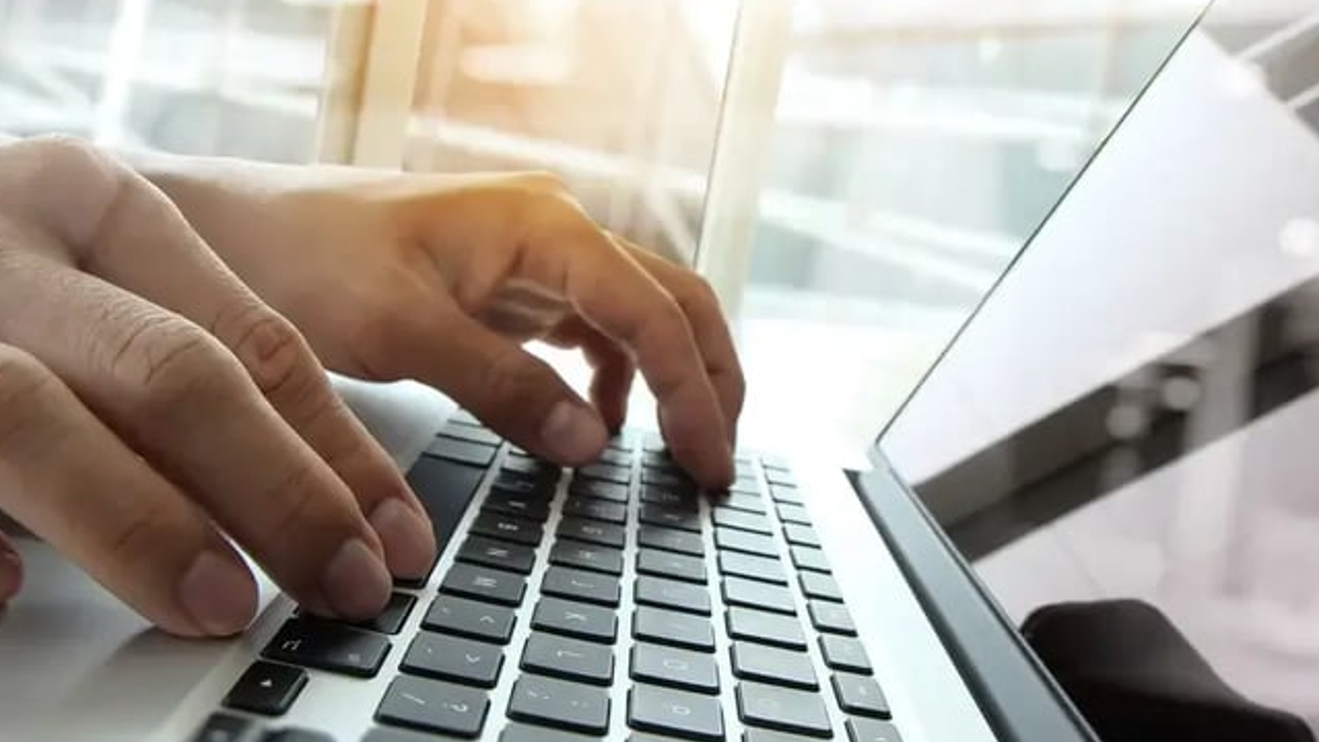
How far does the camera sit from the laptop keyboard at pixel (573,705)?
Approximately 25.1 centimeters.
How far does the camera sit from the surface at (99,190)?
Approximately 30.9 centimeters.
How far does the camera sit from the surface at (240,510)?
Approximately 26.8 centimeters.
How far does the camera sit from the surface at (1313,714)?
Approximately 26.2 centimeters.
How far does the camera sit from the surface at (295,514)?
Approximately 26.9 centimeters.
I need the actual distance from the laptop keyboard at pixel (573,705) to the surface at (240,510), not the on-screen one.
It's about 6.6 centimeters.
